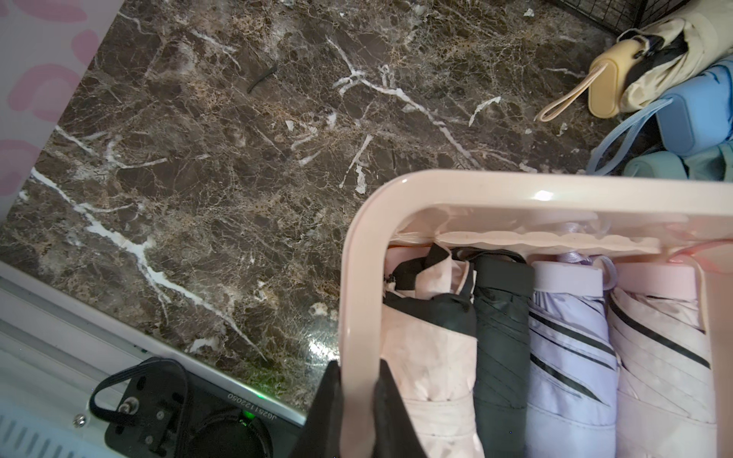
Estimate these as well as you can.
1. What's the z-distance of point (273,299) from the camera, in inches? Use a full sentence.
The distance between the lens and point (273,299) is 9.0 inches.
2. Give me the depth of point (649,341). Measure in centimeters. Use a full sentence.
From where the picture was taken, point (649,341) is about 15.8 centimeters away.
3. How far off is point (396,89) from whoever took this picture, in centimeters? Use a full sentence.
Point (396,89) has a depth from the camera of 24.8 centimeters.
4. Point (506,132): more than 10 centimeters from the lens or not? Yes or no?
yes
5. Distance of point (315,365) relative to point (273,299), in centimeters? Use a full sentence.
Between point (273,299) and point (315,365), the distance is 6.6 centimeters.
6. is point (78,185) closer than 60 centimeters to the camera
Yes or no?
yes
